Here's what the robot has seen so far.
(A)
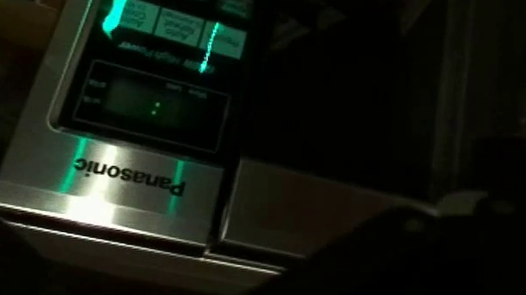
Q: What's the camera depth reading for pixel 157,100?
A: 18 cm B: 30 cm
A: B
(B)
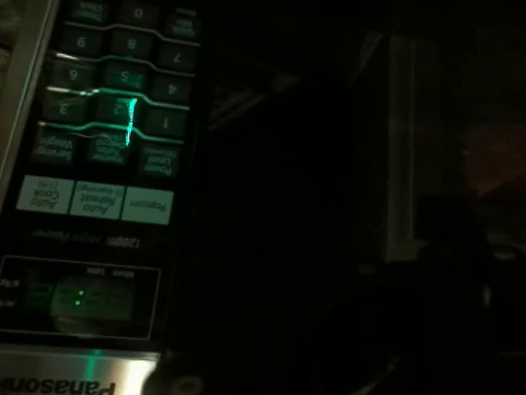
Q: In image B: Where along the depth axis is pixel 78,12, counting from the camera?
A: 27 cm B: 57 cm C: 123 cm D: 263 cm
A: A
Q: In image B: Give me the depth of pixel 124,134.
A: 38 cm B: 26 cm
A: B
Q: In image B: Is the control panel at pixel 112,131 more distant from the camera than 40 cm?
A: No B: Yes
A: A
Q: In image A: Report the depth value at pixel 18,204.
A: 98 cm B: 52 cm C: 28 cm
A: C
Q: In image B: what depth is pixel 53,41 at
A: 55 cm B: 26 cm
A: B
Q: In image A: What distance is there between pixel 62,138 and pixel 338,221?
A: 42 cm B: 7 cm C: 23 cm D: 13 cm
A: D
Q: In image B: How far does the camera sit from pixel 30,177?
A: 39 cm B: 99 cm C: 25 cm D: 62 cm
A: C
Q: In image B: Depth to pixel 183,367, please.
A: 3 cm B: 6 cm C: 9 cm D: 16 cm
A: C
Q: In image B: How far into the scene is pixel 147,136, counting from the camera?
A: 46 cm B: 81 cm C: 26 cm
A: C
